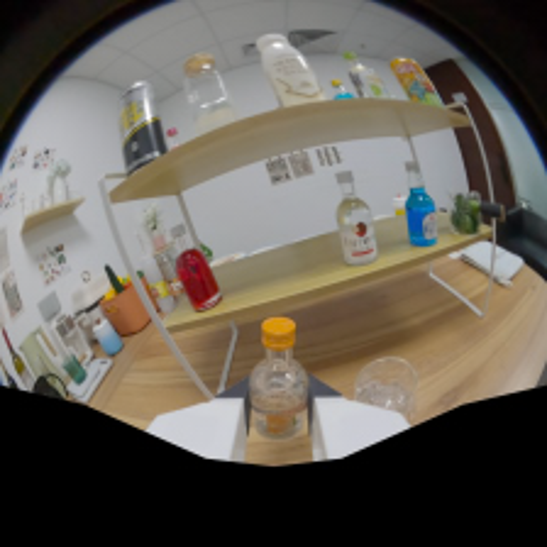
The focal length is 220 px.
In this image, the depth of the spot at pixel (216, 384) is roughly 13in.
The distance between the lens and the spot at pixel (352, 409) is 3in.
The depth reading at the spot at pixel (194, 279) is 9in.
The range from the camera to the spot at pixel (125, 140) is 6in.
